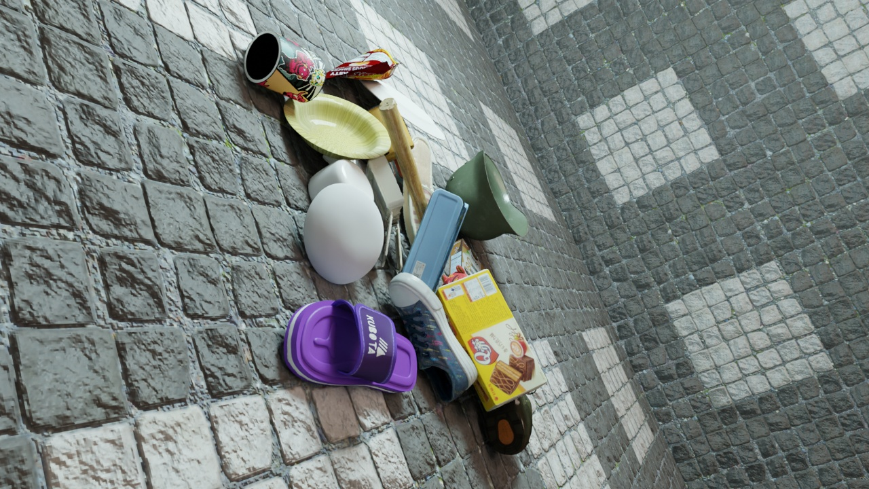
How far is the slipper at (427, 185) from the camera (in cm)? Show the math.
Edges: (428, 144), (407, 238)
Actual size parallel to the image plane: about 19.8 cm
Apparent size = sqrt((428 - 407)^2 + (238 - 144)^2) = 96 px
Focal length: about 620 px
Depth = focal length * actual size / apparent size = 620 * 19.8 / 96 = 127.9 cm
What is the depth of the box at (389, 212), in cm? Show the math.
Edges: (385, 157), (396, 270)
Actual size parallel to the image plane: about 19.7 cm
Apparent size = sqrt((396 - 385)^2 + (270 - 157)^2) = 114 px
Depth = focal length * actual size / apparent size = 620 * 19.7 / 114 = 107.1 cm
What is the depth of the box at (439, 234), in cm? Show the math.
Edges: (453, 193), (419, 278)
Actual size parallel to the image plane: about 16.7 cm
Apparent size = sqrt((453 - 419)^2 + (278 - 193)^2) = 92 px
Depth = focal length * actual size / apparent size = 620 * 16.7 / 92 = 112.5 cm
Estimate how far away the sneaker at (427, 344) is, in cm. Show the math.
Edges: (397, 274), (462, 394)
Actual size parallel to the image plane: about 22.4 cm
Apparent size = sqrt((462 - 397)^2 + (394 - 274)^2) = 136 px
Depth = focal length * actual size / apparent size = 620 * 22.4 / 136 = 102.1 cm
